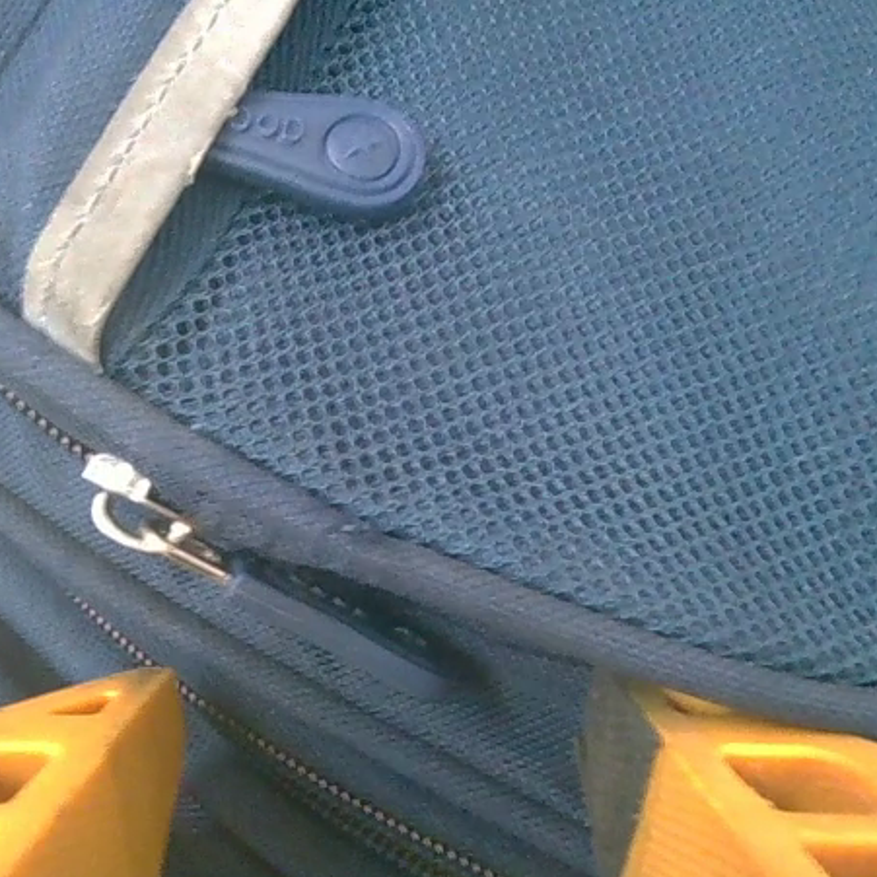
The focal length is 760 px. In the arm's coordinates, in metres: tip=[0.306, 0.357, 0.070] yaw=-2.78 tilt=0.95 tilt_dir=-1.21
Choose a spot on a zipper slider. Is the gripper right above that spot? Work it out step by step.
Zipper slider: pixel (131, 506)
Spot straight below the gripper: (398, 718)
Gap right in the image ≈ -0.031 m
Gap up in the image ≈ 0.022 m
Image right, in the arm's axes = (cos(yaw), sin(yaw)) = (cos(-2.78), sin(-2.78)) = (-0.935, -0.354)
Image up, in the arm's axes = (-sin(yaw), cos(yaw)) = (0.354, -0.935)
Move = gap right · image right + gap up · image up = -0.031 · (-0.935, -0.354) + 0.022 · (0.354, -0.935) = (0.037, -0.010) m
Target = tip + move = (0.306, 0.357) + (0.037, -0.010) = (0.343, 0.347) m
Length of the move = √(0.037² + (-0.010)²) = 0.038 m
Lined up (within 0.02 m)? 0.038 ≥ 0.02, so no
